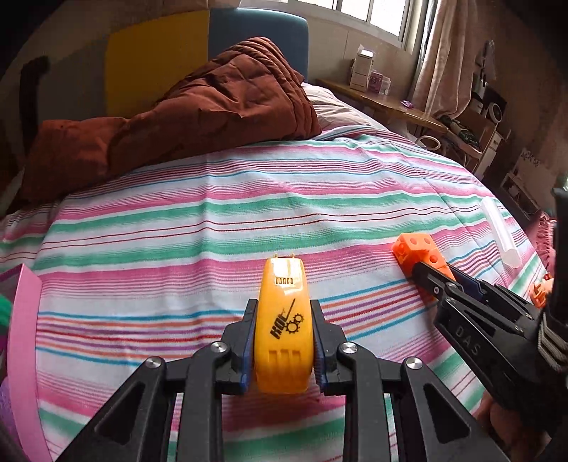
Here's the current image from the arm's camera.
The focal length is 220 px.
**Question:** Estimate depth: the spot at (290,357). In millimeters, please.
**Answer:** Roughly 83 mm

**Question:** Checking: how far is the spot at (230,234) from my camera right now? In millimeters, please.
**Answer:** Roughly 169 mm

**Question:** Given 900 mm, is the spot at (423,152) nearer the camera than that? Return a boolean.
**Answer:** True

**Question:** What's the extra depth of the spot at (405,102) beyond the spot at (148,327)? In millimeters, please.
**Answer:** Roughly 649 mm

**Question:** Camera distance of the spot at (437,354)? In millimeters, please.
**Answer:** Roughly 119 mm

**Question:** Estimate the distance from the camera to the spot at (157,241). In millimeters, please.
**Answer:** Roughly 155 mm

